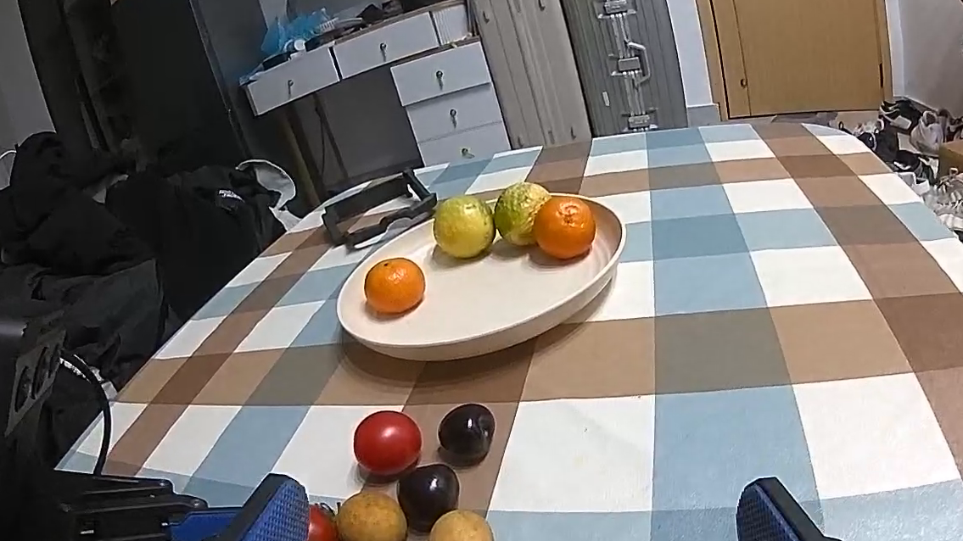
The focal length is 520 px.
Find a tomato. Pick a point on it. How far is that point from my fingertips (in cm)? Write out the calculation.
Where the fingertips would meet: pixel (528, 484), depth ~ 12.9 cm
Tomato: pixel (388, 440), depth ~ 21.9 cm
Forward = object depth - fingertip depth = 21.9 - 12.9 = 9.0 cm
Right of the fingertips ~ -6.0 cm
Down from the fingertips ~ 0.7 cm
Straight-line distance = sqrt(forward**2 + right**2 + down**2) = sqrt(9.0**2 + (-6.0)**2 + 0.7**2) = 10.8 cm
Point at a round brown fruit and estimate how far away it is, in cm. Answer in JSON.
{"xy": [458, 539], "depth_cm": 17.1}
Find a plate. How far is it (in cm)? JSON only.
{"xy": [482, 306], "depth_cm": 33.4}
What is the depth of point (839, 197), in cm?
35.2
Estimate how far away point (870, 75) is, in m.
1.85
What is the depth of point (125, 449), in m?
0.31
